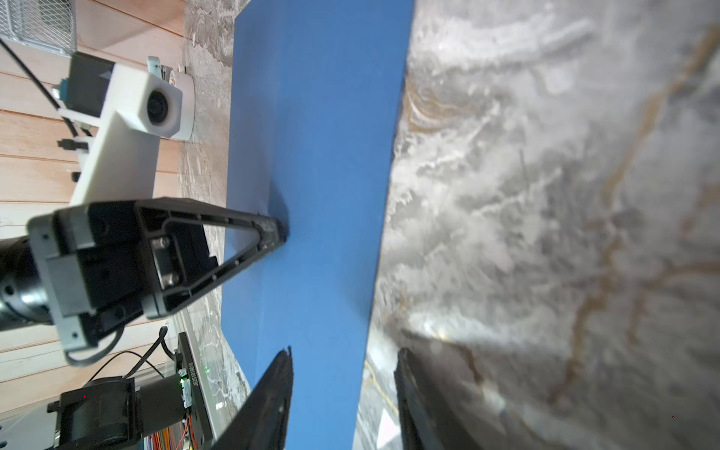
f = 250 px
For alignment with the paper seen at (319, 155), is a rightward move of the end effector required? -> no
Should the arm shift up or down, in the image from its camera, to be aimed at the paper seen at (319, 155)? -> up
